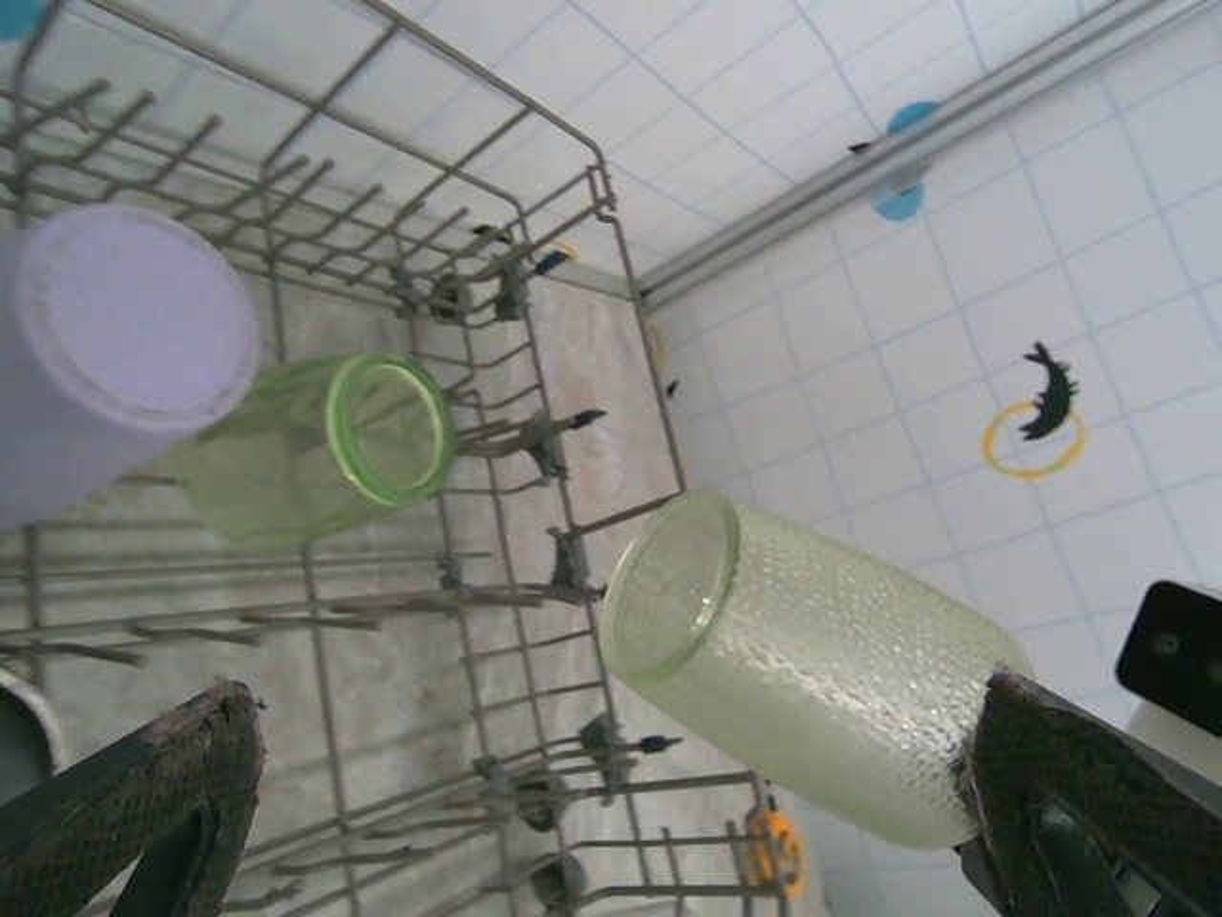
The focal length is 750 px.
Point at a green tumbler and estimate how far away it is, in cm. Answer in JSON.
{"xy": [325, 449], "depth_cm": 27.7}
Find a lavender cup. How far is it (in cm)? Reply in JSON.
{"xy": [115, 356], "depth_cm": 18.2}
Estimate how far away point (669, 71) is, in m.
0.520
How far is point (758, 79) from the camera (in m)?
0.558
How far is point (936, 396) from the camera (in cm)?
69.7
